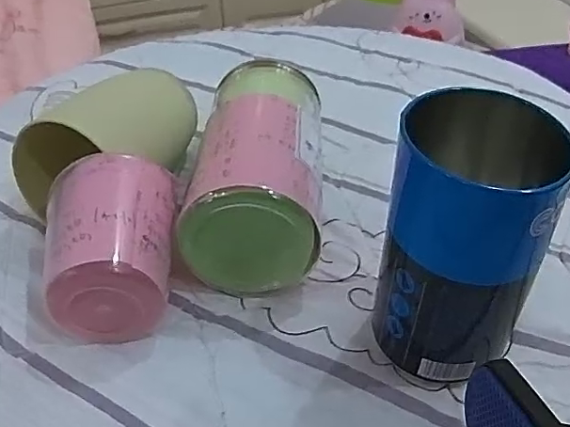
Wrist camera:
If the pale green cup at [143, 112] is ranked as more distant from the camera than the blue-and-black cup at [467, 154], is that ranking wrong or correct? correct
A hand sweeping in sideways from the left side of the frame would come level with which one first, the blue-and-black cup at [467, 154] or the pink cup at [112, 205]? the pink cup
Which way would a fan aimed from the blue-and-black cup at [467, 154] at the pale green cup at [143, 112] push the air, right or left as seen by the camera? left
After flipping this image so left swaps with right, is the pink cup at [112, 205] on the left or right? right
